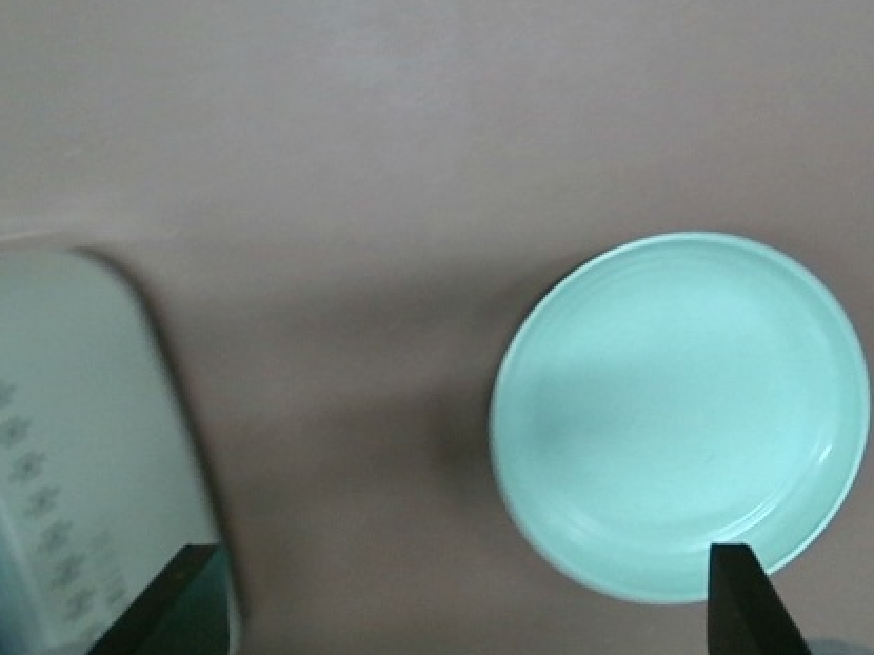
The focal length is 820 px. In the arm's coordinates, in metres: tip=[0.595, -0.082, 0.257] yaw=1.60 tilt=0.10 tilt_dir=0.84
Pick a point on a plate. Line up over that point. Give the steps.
Plate: at (681, 394)
Spot straight below the gripper: (467, 292)
Error right in the picture ≈ 0.113 m
Error up in the picture ≈ -0.058 m
Picture right, in the arm's axes = (cos(yaw), sin(yaw)) = (cos(1.60), sin(1.60)) = (-0.029, 1.000)
Picture up, in the arm's axes = (-sin(yaw), cos(yaw)) = (-1.000, -0.029)
Move = error right × picture right + error up × picture up = 0.113 × (-0.029, 1.000) + (-0.058) × (-1.000, -0.029) = (0.055, 0.115) m
Target = tip + move = (0.595, -0.082) + (0.055, 0.115) = (0.650, 0.033) m
Length of the move = √(0.055² + 0.115²) = 0.127 m
Already lined up (within 0.02 m)? 0.127 ≥ 0.02, so no
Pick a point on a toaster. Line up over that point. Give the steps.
Toaster: at (22, 472)
Spot straight below the gripper: (467, 292)
Error right in the picture ≈ -0.151 m
Error up in the picture ≈ -0.027 m
Picture right, in the arm's axes = (cos(yaw), sin(yaw)) = (cos(1.60), sin(1.60)) = (-0.029, 1.000)
Picture up, in the arm's axes = (-sin(yaw), cos(yaw)) = (-1.000, -0.029)
Move = error right × picture right + error up × picture up = -0.151 × (-0.029, 1.000) + (-0.027) × (-1.000, -0.029) = (0.031, -0.150) m
Target = tip + move = (0.595, -0.082) + (0.031, -0.150) = (0.626, -0.232) m
Length of the move = √(0.031² + (-0.150)²) = 0.153 m
Already lined up (within 0.02 m)? 0.153 ≥ 0.02, so no
